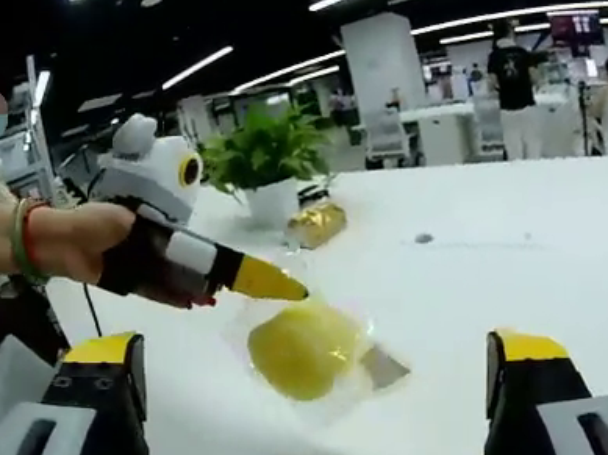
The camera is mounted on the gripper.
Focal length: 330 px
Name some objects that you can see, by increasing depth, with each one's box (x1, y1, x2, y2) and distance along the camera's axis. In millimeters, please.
1. green potted plant: [202, 108, 328, 227], 836 mm
2. white office chair: [472, 94, 505, 159], 2834 mm
3. white office chair: [363, 109, 413, 169], 3547 mm

